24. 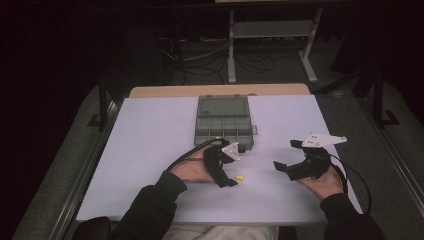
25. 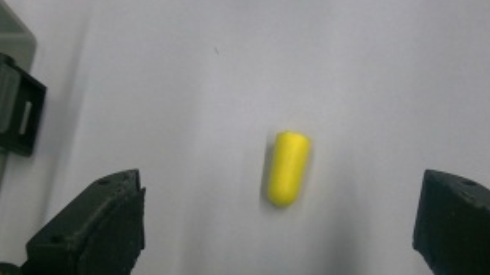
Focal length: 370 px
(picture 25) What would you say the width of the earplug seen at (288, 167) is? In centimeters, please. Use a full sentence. To fit around the earplug seen at (288, 167), the fingers should spread 1.2 centimeters.
